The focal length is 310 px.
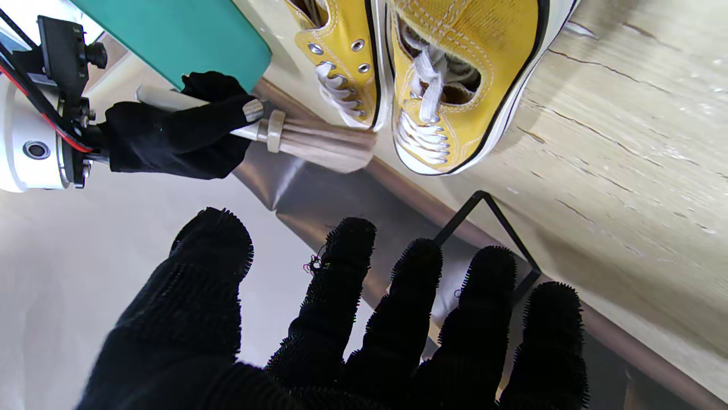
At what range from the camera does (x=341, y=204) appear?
0.603 meters

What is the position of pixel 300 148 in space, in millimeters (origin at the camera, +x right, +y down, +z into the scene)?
(-43, -53, 238)

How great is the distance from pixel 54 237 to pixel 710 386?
1179 millimetres

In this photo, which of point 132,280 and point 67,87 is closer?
point 67,87

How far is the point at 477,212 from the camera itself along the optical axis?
441 millimetres

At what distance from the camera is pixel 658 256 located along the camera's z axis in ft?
0.734

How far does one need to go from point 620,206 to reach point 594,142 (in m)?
0.063

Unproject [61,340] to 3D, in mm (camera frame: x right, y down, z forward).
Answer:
(-625, 261, 650)

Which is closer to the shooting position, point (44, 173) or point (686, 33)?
point (686, 33)

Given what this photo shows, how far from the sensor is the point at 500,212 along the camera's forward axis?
0.373 metres

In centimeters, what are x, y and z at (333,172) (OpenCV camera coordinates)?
(-4.5, -9.0, 62.3)

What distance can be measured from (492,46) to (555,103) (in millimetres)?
108

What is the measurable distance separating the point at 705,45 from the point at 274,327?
0.607 m

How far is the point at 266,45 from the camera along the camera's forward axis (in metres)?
0.503

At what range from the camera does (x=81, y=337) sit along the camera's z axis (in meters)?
0.645

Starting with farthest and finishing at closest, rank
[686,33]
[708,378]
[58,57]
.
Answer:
[708,378] → [58,57] → [686,33]

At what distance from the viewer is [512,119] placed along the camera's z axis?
0.706ft

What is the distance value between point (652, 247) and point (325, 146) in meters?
0.249

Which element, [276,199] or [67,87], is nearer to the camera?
[67,87]

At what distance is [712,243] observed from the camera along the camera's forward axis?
0.175 m

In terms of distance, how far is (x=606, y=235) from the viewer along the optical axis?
0.251 metres

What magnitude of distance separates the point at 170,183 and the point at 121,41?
378mm

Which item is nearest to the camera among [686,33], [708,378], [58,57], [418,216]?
[686,33]
